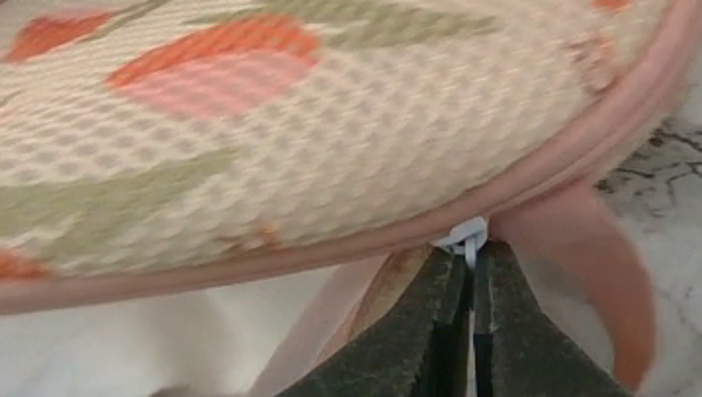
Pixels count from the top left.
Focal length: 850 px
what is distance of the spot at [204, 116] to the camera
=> 5.0in
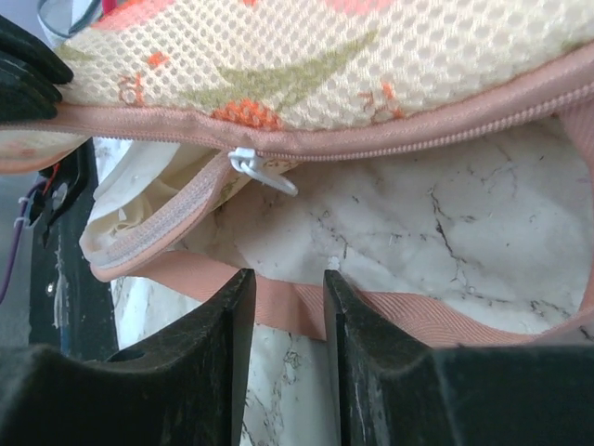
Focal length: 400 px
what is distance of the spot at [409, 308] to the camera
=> 5.1in
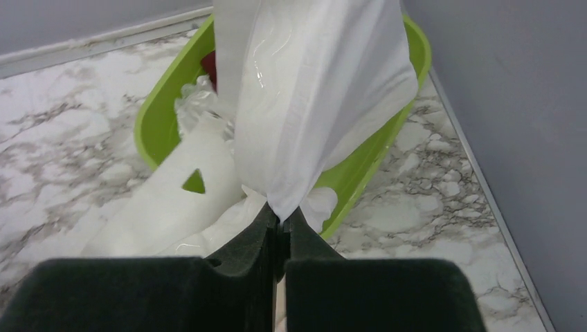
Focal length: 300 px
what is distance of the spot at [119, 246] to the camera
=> 7.3in
